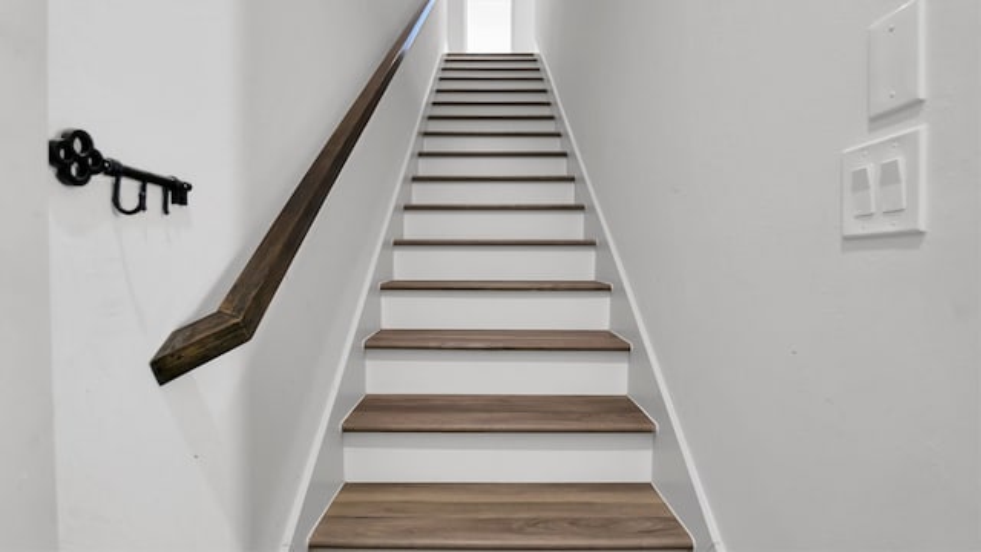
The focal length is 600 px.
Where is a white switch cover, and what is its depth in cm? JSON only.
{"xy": [885, 186], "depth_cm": 72.6}
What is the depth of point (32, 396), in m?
0.702
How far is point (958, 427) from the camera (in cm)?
65.6
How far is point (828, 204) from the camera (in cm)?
82.0
